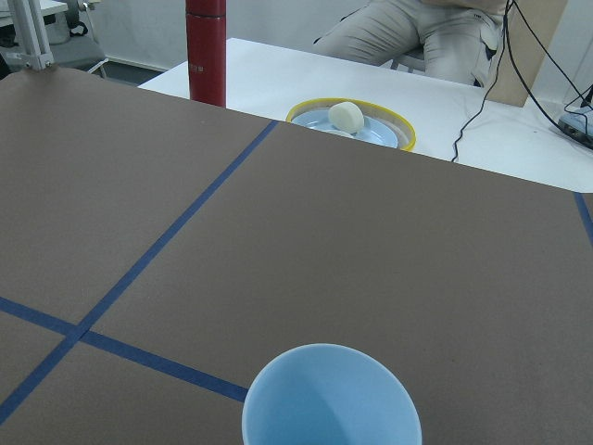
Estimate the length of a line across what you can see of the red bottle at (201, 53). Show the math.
Physical size ≈ 6.0 cm
Opposite edges: (188, 53), (225, 53)
Size in pixels = 225 − 188 = 37 px
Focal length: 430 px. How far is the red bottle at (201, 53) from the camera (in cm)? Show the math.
Depth = focal length × physical size ÷ size in pixels = 430 × 6.0 ÷ 37 = 69.7 cm
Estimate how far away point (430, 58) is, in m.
1.303
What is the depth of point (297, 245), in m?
0.404
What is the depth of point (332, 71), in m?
1.112
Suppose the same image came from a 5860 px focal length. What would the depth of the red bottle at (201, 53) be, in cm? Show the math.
Depth = focal length × physical size ÷ size in pixels = 5860 × 6.0 ÷ 37 = 950.3 cm
